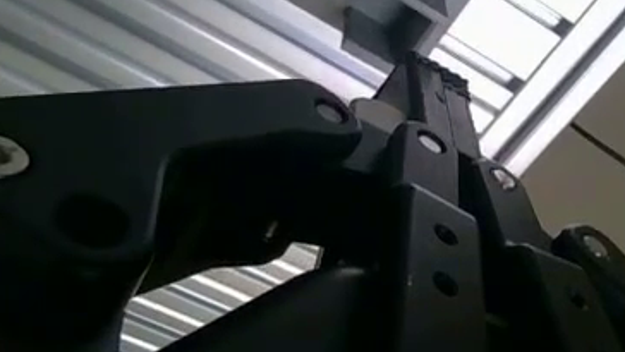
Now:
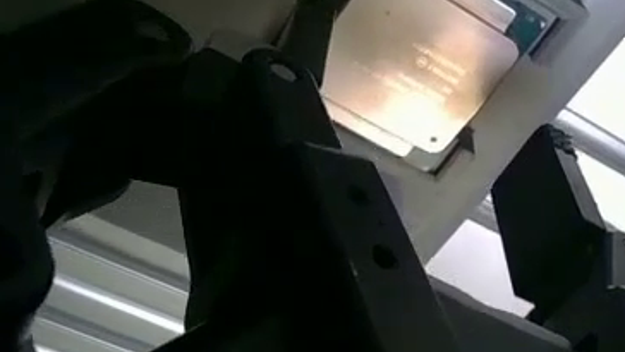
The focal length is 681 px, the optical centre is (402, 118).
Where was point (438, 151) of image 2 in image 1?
out of view
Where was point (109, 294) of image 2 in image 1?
[242, 41]
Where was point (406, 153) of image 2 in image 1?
out of view
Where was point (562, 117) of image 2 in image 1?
out of view
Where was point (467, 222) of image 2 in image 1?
out of view
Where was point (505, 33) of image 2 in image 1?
out of view
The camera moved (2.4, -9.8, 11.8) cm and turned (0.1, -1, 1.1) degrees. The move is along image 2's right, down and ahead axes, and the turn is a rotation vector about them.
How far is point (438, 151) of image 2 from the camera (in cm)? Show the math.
Match in image 1: out of view, so can't triangulate
Depth ≈ 17.7 cm
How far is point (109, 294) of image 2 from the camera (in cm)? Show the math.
Match in image 1: (242, 41)
Lens distortion: small
Corrected for the turn = (242, 41) rotated by (-0.1, 1, -1.1) degrees = (253, 45)
Shift in y = 45 - 294 = -249 px
Pixels from centre = 45 - 118 = -73 px
Depth = (focal length * move down - pixels from centre * move ahead) / shift = (681 * (-9.8) - (-73) * 11.8) / (-249) = (-6673.8 - (-861.4)) / (-249) = -5812.4 / (-249) = 23.3 cm
